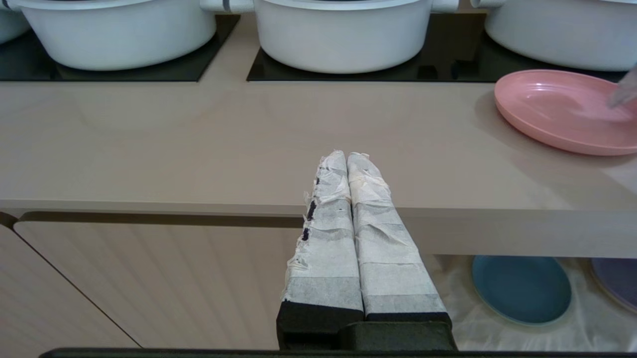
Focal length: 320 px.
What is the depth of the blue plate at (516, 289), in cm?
62.0
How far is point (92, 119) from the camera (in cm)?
41.8
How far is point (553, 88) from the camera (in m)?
0.47
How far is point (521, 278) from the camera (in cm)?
67.7
